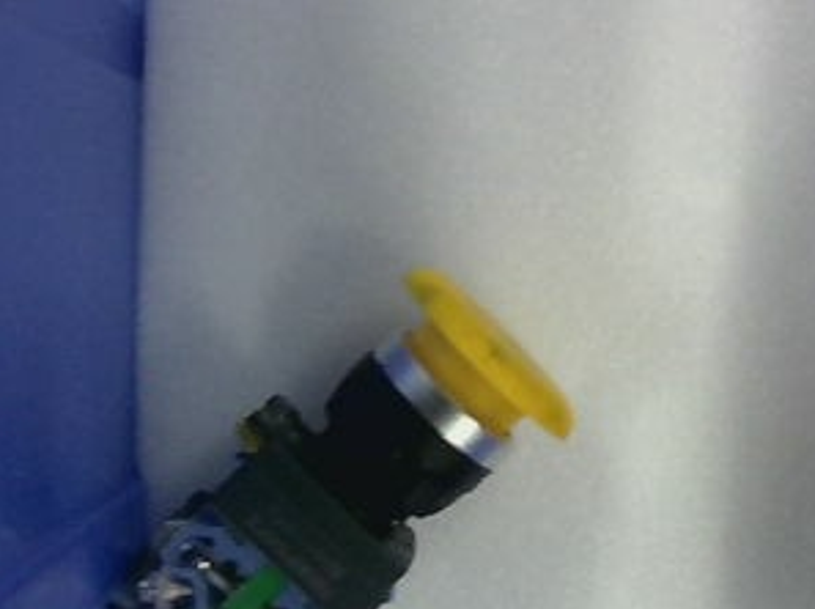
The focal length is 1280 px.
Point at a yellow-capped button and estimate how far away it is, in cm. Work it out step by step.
Pixel: (470, 352)
Opposite edges: (449, 393), (507, 334)
Apparent span = sqrt((507 - 449)^2 + (393 - 334)^2) = 83 px
Real span ≈ 1.3 cm
Distance from the camera = focal length * real span / apparent span = 1280 * 1.3 / 83 = 20.0 cm
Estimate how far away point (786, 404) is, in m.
0.244
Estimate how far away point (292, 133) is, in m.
0.231
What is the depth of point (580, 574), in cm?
24.6
